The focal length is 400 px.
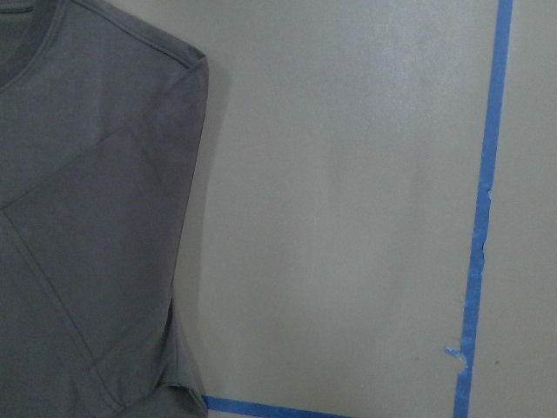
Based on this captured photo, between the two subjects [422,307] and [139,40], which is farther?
[139,40]

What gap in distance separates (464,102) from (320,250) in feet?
0.488

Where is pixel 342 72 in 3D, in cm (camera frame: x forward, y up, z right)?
(29.7, 10.0, 4.6)

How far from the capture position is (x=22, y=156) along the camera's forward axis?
0.311m

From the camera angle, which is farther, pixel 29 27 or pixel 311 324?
pixel 29 27

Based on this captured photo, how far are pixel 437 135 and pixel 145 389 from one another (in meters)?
0.281

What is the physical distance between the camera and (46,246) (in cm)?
30.5

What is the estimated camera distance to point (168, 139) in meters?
0.303

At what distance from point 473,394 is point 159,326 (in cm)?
22.8

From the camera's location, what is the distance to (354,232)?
11.49 inches

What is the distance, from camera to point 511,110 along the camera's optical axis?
0.943ft

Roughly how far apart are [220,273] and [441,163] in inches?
7.07

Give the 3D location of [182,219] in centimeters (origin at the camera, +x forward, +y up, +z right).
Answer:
(30.1, -0.8, -7.3)

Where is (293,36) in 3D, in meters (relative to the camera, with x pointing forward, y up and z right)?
(0.301, 0.128, 0.011)

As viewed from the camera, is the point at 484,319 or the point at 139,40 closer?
the point at 484,319

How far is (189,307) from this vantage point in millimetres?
298

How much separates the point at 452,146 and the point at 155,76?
0.227 m

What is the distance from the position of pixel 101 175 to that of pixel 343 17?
0.712ft

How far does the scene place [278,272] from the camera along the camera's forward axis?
295mm

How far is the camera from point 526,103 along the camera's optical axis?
0.287 m

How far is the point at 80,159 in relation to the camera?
1.009 feet
